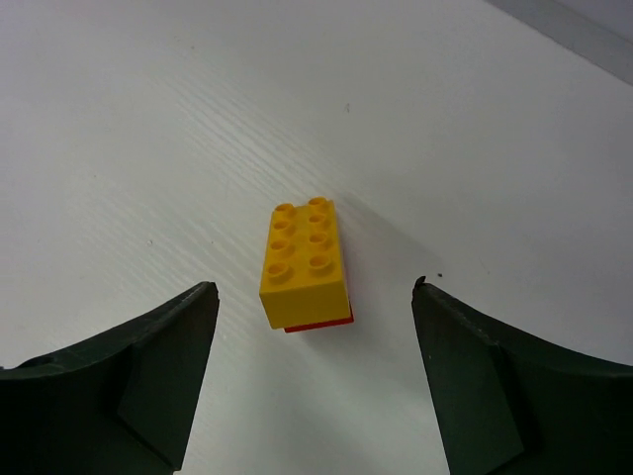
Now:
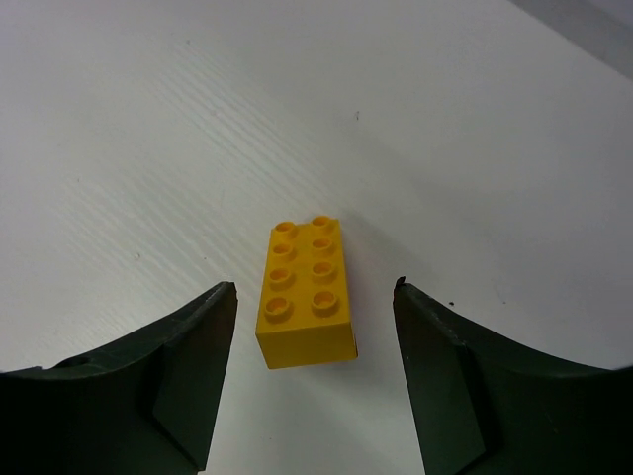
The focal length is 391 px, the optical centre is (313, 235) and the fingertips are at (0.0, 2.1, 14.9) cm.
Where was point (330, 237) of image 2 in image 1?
[325, 213]
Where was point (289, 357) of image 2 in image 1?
[289, 315]
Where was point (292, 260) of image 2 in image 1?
[291, 235]
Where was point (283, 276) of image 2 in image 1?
[283, 246]
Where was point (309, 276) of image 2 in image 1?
[306, 245]
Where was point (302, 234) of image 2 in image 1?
[300, 213]
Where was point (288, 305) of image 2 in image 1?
[287, 268]
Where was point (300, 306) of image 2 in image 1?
[298, 270]
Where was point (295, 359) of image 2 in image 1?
[294, 317]
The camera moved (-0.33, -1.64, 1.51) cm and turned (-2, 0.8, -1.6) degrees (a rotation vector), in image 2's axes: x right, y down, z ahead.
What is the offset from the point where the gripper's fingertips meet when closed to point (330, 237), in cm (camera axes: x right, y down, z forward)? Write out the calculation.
In image 1: (325, 213)
Lens distortion: small
Corrected for the turn = (325, 213) rotated by (2, -0.8, 1.6) degrees = (320, 200)
Shift in y = 200 - 237 = -37 px
Pixels from centre = 200 - 235 = -35 px
Depth = (focal length × move down - pixels from centre × move ahead) / shift = (391 × (-1.64) - (-35) × 1.51) / (-37) = (-641.24 - (-52.85)) / (-37) = -588.39 / (-37) = 15.9 cm
Right of the camera = (x - centre x) × depth / focal length = (330 - 313) × 15.9 / 391 = 0.7 cm
Down from the camera = (y - centre y) × depth / focal length = (237 - 235) × 15.9 / 391 = 0.1 cm
From the fingertips = (right, down, depth) - fingertips = (0.7, 0.1, 15.9) - (0.0, 2.1, 14.9) = (0.7, -2.0, 1.0) cm
Would closing now pinch that exact spot? no
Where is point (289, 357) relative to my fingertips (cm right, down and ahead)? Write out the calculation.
In image 1: (289, 315)
Lens distortion: small
Corrected for the turn = (289, 315) rotated by (2, -0.8, 1.6) degrees = (282, 300)
Shift in y = 300 - 357 = -57 px
Pixels from centre = 300 - 235 = 65 px
Depth = (focal length × move down - pixels from centre × move ahead) / shift = (391 × (-1.64) - 65 × 1.51) / (-57) = (-641.24 - 98.15) / (-57) = -739.39 / (-57) = 13.0 cm
Right of the camera = (x - centre x) × depth / focal length = (289 - 313) × 13.0 / 391 = -0.8 cm
Down from the camera = (y - centre y) × depth / focal length = (357 - 235) × 13.0 / 391 = 4.1 cm
From the fingertips = (right, down, depth) - fingertips = (-0.8, 4.1, 13.0) - (0.0, 2.1, 14.9) = (-0.8, 2.0, -1.9) cm
Would closing now pinch that exact spot? maybe
